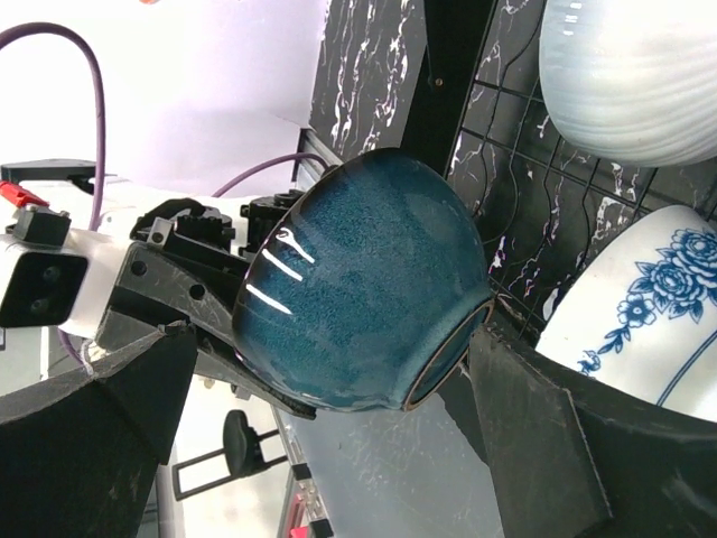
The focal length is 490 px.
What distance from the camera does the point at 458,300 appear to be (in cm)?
18.0

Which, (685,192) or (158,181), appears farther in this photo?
(158,181)

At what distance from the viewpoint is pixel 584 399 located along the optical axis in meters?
0.085

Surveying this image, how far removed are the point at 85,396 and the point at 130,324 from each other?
0.563 feet

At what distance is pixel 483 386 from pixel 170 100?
0.717 metres

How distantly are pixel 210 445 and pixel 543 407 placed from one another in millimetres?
2613

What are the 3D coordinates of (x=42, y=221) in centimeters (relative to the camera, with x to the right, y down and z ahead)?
(-15.3, -2.3, 23.1)

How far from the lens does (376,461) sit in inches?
23.39

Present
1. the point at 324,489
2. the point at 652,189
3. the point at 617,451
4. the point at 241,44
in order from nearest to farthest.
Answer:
the point at 617,451
the point at 652,189
the point at 241,44
the point at 324,489

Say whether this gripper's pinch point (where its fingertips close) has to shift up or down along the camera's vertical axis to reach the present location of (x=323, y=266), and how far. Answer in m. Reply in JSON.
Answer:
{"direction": "up", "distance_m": 0.020}

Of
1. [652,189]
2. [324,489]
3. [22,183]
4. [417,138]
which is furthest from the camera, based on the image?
[324,489]

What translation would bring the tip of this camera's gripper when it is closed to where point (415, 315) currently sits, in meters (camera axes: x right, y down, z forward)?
(0.029, -0.002, 0.027)

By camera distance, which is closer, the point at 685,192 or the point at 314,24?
the point at 685,192

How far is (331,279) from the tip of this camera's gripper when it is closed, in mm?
28

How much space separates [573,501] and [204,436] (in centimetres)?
265.5

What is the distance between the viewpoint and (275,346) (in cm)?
18.2

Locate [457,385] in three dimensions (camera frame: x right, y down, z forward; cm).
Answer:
(9.0, 10.6, 44.2)

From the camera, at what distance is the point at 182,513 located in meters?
2.183

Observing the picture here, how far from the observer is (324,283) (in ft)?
0.566

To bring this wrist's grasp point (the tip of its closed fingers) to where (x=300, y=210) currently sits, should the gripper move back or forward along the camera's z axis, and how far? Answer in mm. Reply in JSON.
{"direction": "forward", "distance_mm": 28}

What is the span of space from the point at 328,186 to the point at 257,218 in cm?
35.0

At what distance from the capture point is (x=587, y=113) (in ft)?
0.619

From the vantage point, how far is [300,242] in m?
0.173

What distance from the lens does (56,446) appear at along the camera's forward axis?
77 mm

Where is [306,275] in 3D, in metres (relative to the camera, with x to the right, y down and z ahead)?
(-0.019, 0.002, 0.173)

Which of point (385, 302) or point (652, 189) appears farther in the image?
point (652, 189)

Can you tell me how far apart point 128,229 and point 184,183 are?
40.0 centimetres
